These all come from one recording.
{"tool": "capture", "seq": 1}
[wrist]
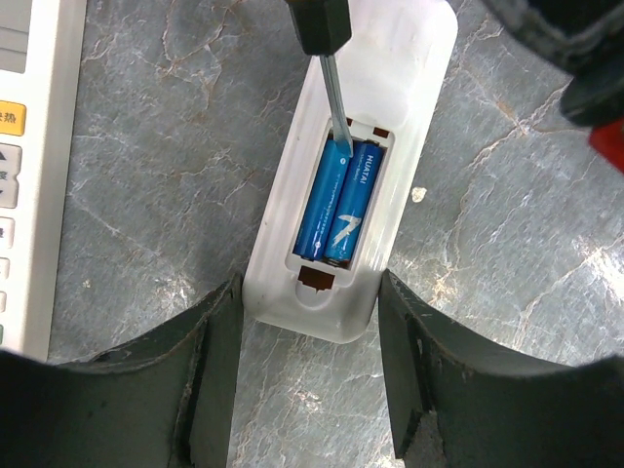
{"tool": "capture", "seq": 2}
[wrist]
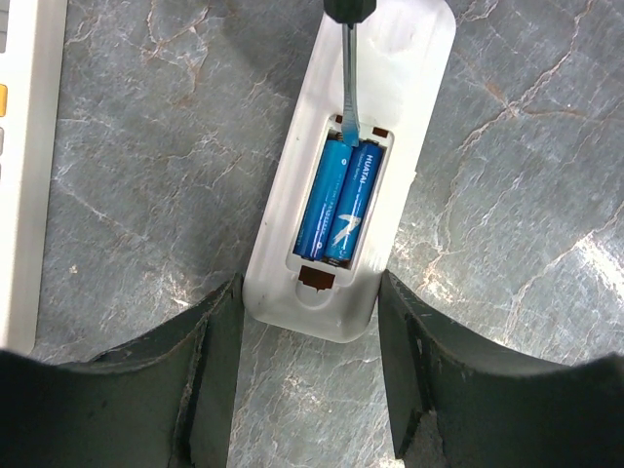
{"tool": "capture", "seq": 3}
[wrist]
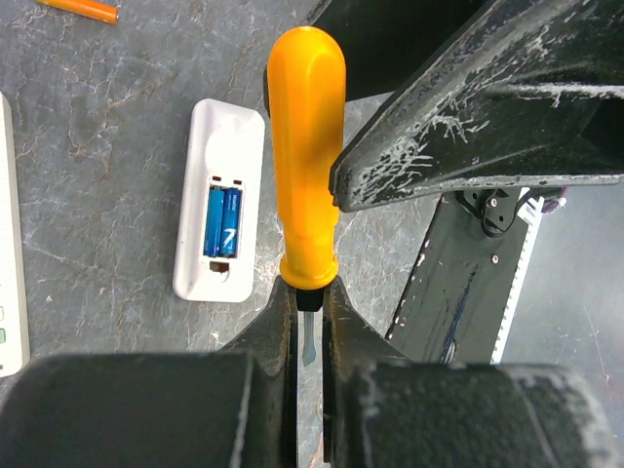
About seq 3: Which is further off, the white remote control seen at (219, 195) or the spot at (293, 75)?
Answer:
The white remote control seen at (219, 195)
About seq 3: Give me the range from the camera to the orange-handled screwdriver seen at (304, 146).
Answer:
3.5 inches
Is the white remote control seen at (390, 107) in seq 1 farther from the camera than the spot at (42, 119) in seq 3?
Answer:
No
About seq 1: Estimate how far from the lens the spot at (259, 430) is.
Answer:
6.3 inches
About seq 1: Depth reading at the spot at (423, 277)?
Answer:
6.5 inches
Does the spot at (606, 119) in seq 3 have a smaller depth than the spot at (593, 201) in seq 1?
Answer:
Yes
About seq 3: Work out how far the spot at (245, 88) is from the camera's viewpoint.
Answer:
11.0 inches
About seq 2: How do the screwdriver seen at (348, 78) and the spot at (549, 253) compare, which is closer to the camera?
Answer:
The screwdriver seen at (348, 78)
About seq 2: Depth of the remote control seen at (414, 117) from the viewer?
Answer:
5.4 inches
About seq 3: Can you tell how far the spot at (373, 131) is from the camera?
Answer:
3.0 inches
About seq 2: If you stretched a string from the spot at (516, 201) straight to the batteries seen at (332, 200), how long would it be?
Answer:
3.5 inches
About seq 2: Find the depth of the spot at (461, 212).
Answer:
6.5 inches
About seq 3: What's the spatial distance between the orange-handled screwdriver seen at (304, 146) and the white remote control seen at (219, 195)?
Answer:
6.5 inches
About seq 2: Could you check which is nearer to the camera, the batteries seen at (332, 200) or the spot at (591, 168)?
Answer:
The batteries seen at (332, 200)
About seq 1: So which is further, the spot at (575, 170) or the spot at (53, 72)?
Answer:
The spot at (575, 170)
